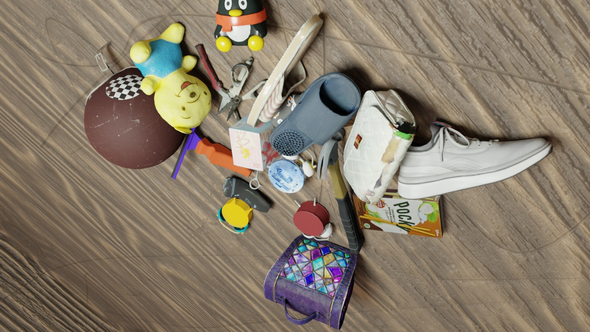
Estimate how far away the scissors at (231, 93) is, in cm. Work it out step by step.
Edge pixels: (197, 44), (238, 119)
Real span across the line of sight ≈ 19.0 cm
Span in the image = √((238 − 197)² + (119 − 44)²) = 85 px
Focal length ≈ 420 px
Distance = focal length × real span / span in the image = 420 × 19.0 / 85 = 93.9 cm
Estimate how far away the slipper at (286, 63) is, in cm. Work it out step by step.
Edge pixels: (322, 19), (254, 126)
Real span across the line of sight ≈ 24.2 cm
Span in the image = √((322 − 254)² + (126 − 19)²) = 127 px
Distance = focal length × real span / span in the image = 420 × 24.2 / 127 = 80.0 cm
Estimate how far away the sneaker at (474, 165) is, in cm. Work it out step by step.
Edge pixels: (398, 177), (550, 142)
Real span across the line of sight ≈ 27.8 cm
Span in the image = √((550 − 398)² + (177 − 142)²) = 156 px
Distance = focal length × real span / span in the image = 420 × 27.8 / 156 = 74.8 cm
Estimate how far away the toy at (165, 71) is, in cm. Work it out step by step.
Edge pixels: (152, 38), (190, 133)
Real span across the line of sight ≈ 22.2 cm
Span in the image = √((190 − 152)² + (133 − 38)²) = 102 px
Distance = focal length × real span / span in the image = 420 × 22.2 / 102 = 91.4 cm
